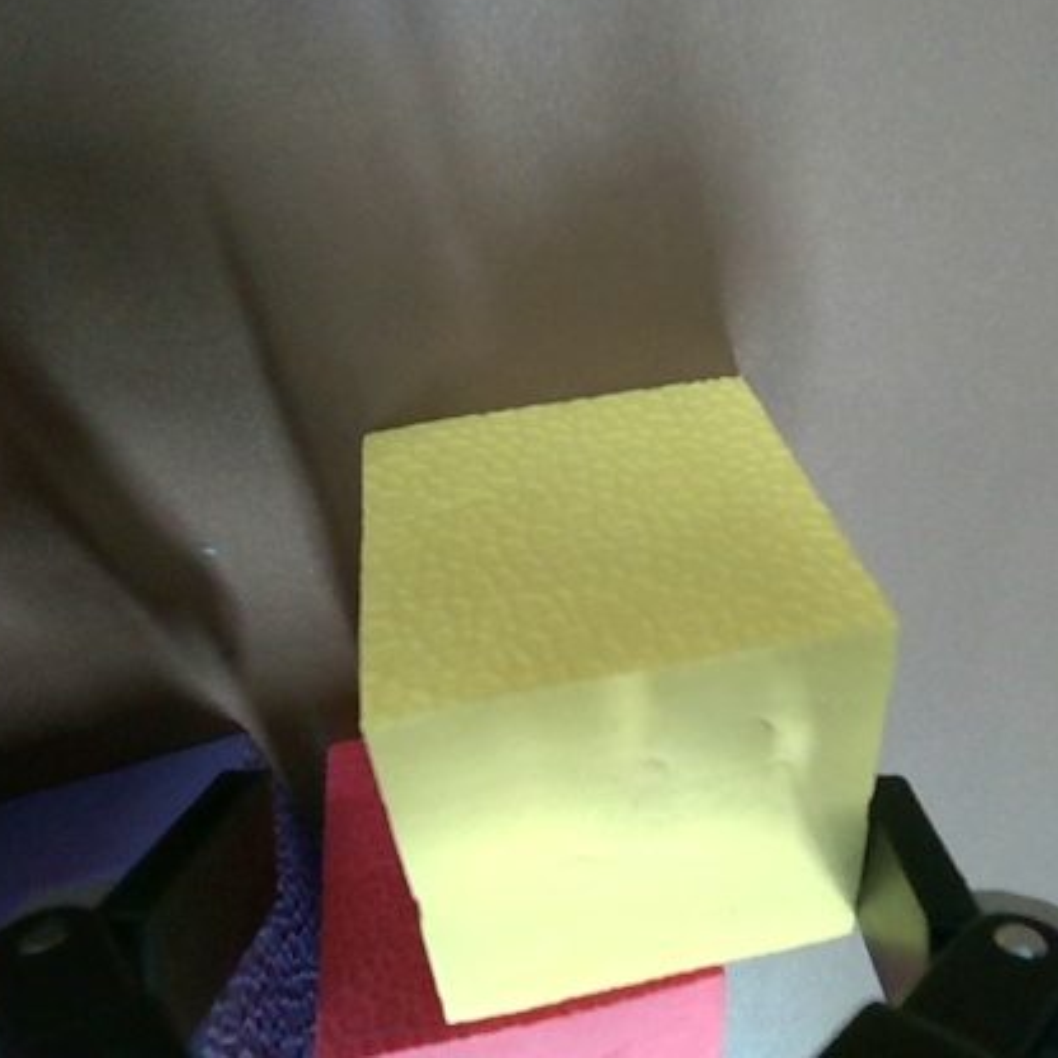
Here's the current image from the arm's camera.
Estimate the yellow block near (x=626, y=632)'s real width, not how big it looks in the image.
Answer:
My estimate is 5.9 cm.
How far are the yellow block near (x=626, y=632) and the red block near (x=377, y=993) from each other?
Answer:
Roughly 7.7 cm.
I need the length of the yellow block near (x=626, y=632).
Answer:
8.3 cm, roughly.
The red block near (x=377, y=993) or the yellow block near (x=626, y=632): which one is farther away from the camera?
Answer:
The red block is the more distant one.
